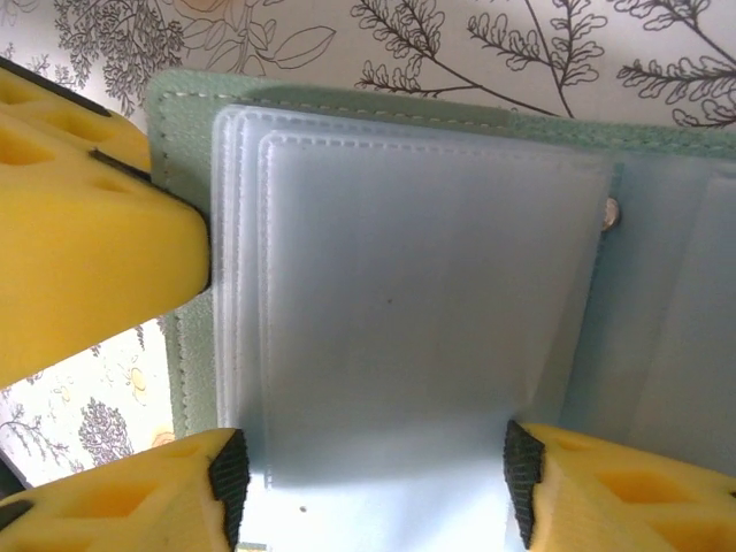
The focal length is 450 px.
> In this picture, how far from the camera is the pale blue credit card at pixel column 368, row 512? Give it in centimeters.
9.6 centimeters
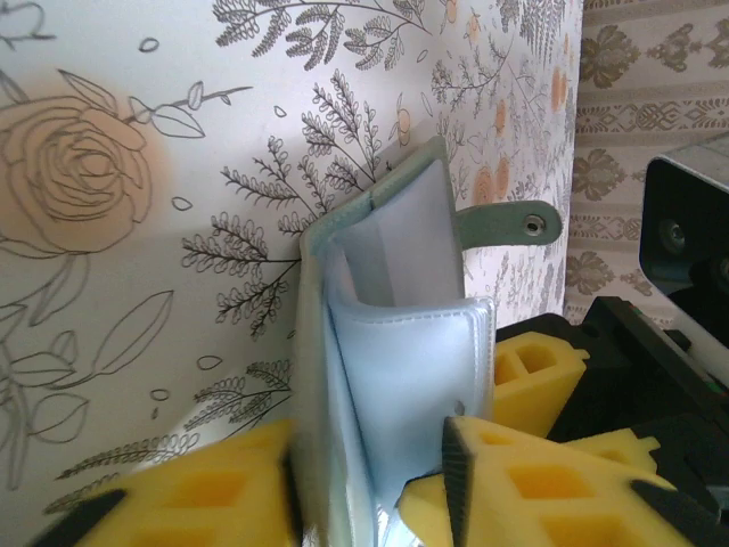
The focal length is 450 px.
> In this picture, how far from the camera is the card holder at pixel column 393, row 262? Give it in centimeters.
13.9 centimeters
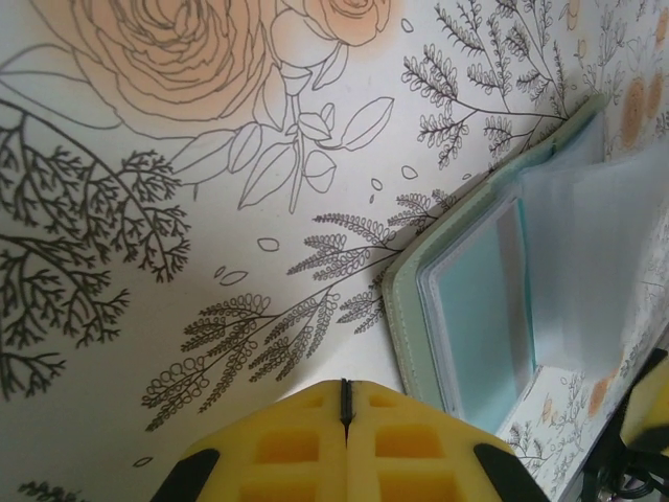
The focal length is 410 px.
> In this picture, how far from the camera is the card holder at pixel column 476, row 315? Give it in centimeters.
13.2 centimeters
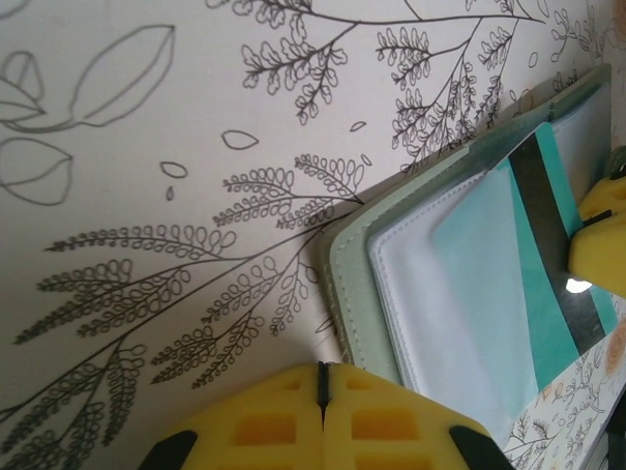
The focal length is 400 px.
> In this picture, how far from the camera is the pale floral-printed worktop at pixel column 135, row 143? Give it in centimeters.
6.2 centimeters
